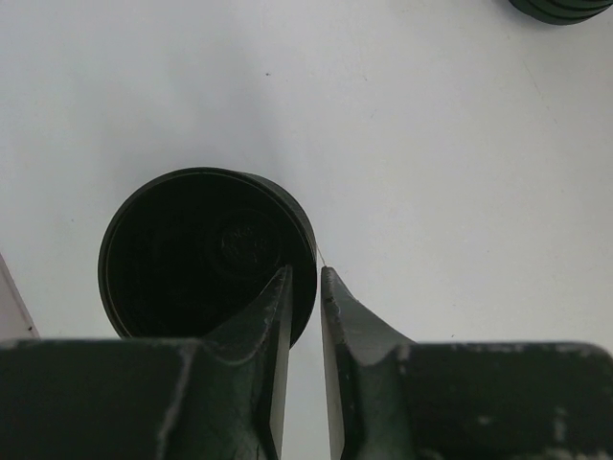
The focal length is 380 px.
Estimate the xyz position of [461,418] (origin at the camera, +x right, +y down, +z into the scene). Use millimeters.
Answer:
(12, 15, 30)

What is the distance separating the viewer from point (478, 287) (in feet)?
0.973

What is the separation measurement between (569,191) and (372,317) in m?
0.271

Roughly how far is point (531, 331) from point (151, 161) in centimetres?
33.1

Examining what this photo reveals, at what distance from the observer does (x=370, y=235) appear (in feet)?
0.962

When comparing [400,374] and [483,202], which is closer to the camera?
[400,374]

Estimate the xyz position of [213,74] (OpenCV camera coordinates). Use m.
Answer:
(-0.073, -0.120, 0.281)

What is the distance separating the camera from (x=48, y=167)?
292 millimetres

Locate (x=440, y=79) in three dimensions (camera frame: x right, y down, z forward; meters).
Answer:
(0.098, -0.115, 0.278)

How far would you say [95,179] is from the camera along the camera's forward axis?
0.958 ft

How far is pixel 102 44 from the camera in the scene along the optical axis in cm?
28.1

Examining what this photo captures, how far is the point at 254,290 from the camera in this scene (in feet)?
0.796

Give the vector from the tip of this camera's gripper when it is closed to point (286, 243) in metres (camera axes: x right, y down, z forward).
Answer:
(-0.013, -0.011, 0.090)

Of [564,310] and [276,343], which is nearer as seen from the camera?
[276,343]

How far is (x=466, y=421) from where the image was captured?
0.099 feet

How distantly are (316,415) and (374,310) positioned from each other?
0.102m

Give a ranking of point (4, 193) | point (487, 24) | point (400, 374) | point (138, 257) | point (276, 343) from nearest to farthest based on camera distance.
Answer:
1. point (400, 374)
2. point (276, 343)
3. point (138, 257)
4. point (487, 24)
5. point (4, 193)

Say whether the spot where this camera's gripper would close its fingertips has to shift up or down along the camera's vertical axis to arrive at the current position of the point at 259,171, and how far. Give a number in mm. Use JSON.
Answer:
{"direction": "up", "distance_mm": 65}

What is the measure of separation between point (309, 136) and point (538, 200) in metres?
0.184

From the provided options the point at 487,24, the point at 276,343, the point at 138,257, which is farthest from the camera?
the point at 487,24

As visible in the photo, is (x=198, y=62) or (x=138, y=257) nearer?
(x=138, y=257)

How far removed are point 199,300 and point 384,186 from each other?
162mm

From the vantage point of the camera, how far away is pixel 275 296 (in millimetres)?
111

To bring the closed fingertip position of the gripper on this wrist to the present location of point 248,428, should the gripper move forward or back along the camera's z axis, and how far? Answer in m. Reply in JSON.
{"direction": "back", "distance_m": 0.088}

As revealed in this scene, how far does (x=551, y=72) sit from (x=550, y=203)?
0.321 ft

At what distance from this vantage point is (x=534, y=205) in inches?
11.34

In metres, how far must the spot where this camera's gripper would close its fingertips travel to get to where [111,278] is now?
0.084
